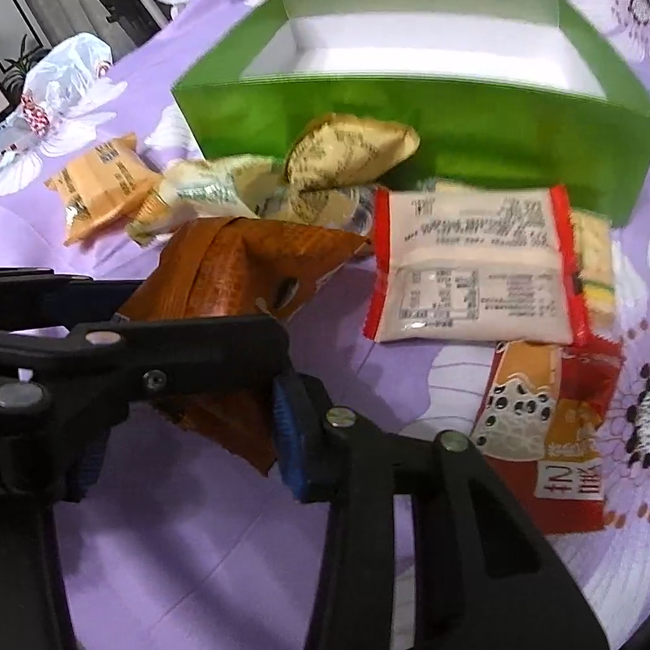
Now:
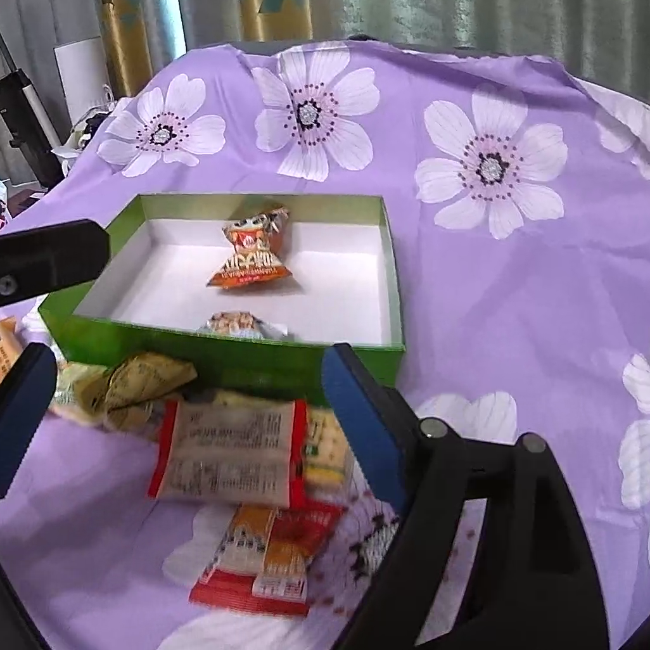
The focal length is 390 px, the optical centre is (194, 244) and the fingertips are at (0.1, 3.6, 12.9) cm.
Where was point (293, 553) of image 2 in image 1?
[581, 421]
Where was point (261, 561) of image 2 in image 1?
[541, 437]
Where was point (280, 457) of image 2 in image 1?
[552, 262]
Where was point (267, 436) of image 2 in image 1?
[530, 229]
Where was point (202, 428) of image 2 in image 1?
[439, 221]
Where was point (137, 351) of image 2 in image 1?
[324, 117]
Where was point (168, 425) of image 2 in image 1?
[381, 223]
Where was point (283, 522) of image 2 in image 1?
[571, 368]
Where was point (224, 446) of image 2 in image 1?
[476, 245]
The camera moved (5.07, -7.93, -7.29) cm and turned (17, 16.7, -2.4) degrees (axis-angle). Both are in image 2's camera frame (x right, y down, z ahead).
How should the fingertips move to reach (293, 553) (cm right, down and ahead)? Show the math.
Same point in image 1: (581, 421)
Lens distortion: too large to triangulate
Estimated depth: about 15.4 cm
Right of the camera: about 5.3 cm
Down from the camera: about 16.5 cm
Offset = (right, down, depth) - fingertips = (5.3, 16.5, 15.4) - (0.1, 3.6, 12.9) = (5.2, 12.9, 2.5) cm
Between the fingers? no
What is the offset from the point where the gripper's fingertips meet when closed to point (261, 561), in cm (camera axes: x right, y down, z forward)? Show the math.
Same point in image 1: (541, 437)
Lens distortion: too large to triangulate
Estimated depth: about 15.4 cm
Right of the camera: about 3.6 cm
Down from the camera: about 16.9 cm
Offset = (right, down, depth) - fingertips = (3.6, 16.9, 15.4) - (0.1, 3.6, 12.9) = (3.5, 13.3, 2.5) cm
Between the fingers? no
